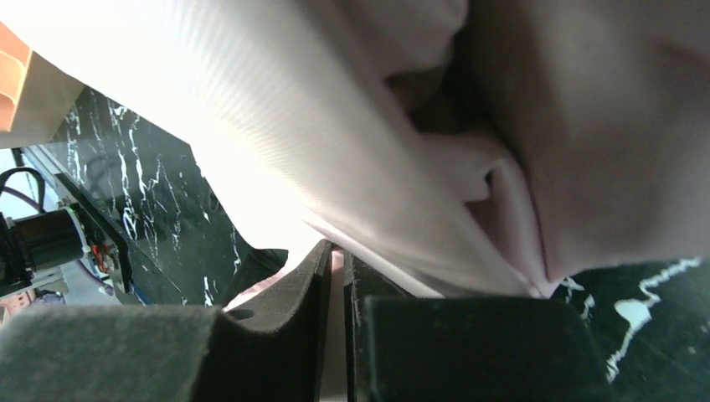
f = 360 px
**Must the end effector translate rightward to align with the peach plastic organiser near (16, 54)? (Y/N)**
N

**remaining end effector advance to the peach plastic organiser near (16, 54)? Roughly is fine.**
7 inches

